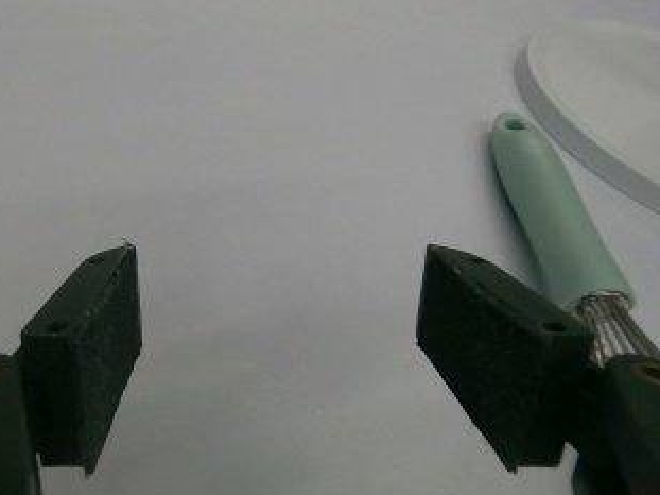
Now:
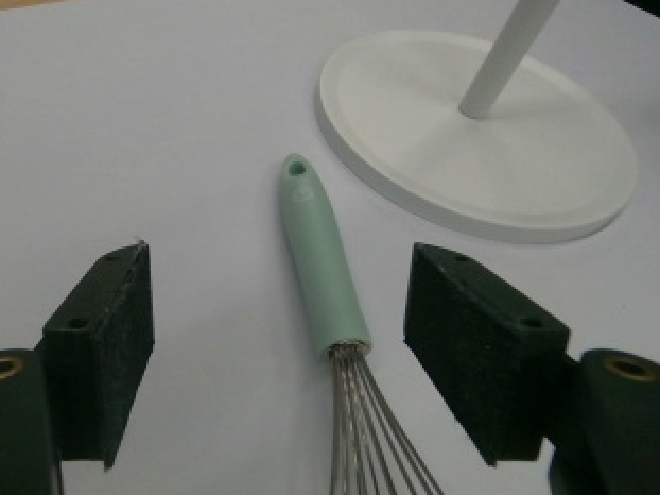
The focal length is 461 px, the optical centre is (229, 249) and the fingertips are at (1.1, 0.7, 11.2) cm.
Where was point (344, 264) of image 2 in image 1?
[587, 220]
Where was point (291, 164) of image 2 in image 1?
[507, 121]
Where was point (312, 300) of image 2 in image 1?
[551, 248]
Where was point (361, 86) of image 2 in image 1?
[571, 63]
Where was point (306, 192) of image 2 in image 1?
[537, 144]
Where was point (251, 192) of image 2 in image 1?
[456, 143]
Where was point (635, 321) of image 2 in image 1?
out of view
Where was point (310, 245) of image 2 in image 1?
[546, 195]
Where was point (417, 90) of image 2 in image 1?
[632, 79]
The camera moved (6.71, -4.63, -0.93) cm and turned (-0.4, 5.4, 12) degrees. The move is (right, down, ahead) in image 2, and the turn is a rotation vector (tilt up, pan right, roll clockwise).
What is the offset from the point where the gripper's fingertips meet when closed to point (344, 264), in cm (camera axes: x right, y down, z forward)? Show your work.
Match in image 1: (587, 220)
Lens distortion: small
With the camera's turn undone = (587, 220) rotated by (0.4, -5.4, -12) degrees = (510, 154)
Disparity in x = 510 - 344 = 166 px
Pixels from centre = 510 - 229 = 281 px
Depth = (focal length * move right - pixels from centre * move ahead) / disparity = (461 * 6.71 - 281 * (-0.93)) / 166 = (3093.31 - (-261.33)) / 166 = 3354.64 / 166 = 20.2 cm
Right of the camera = (x - centre x) * depth / focal length = (344 - 229) * 20.2 / 461 = 5.0 cm
Down from the camera = (y - centre y) * depth / focal length = (264 - 249) * 20.2 / 461 = 0.7 cm
Offset = (right, down, depth) - fingertips = (5.0, 0.7, 20.2) - (1.1, 0.7, 11.2) = (3.9, 0.0, 9.0) cm
Is that point where the fingertips would close? no
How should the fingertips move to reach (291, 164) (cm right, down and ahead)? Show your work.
Match in image 1: (507, 121)
Lens distortion: small
With the camera's turn undone = (507, 121) rotated by (0.4, -5.4, -12) degrees = (421, 75)
Disparity in x = 421 - 291 = 130 px
Pixels from centre = 421 - 229 = 192 px
Depth = (focal length * move right - pixels from centre * move ahead) / disparity = (461 * 6.71 - 192 * (-0.93)) / 130 = (3093.31 - (-178.56)) / 130 = 3271.87 / 130 = 25.2 cm
Right of the camera = (x - centre x) * depth / focal length = (291 - 229) * 25.2 / 461 = 3.4 cm
Down from the camera = (y - centre y) * depth / focal length = (164 - 249) * 25.2 / 461 = -4.6 cm
Offset = (right, down, depth) - fingertips = (3.4, -4.6, 25.2) - (1.1, 0.7, 11.2) = (2.3, -5.3, 14.0) cm
Is that point where the fingertips would close? no
